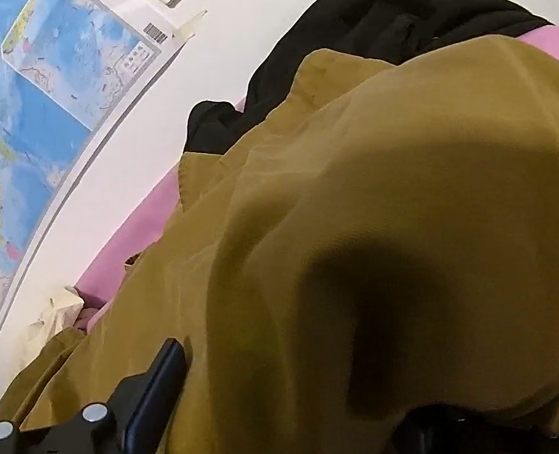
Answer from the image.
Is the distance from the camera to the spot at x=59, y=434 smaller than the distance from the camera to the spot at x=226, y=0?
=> yep
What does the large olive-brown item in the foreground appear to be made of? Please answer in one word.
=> Fabric
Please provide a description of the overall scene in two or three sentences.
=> A large olive-brown item fills most of the view, with deep folds and shadows in the foreground. Behind it are a black item and a pink surface, with a white wall and a printed sheet towards the upper left. Dark gripper parts are visible along the bottom edge.
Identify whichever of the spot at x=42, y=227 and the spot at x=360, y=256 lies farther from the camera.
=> the spot at x=42, y=227
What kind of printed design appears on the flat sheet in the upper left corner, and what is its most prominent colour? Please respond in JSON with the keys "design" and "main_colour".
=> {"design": "map", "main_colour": "blue"}
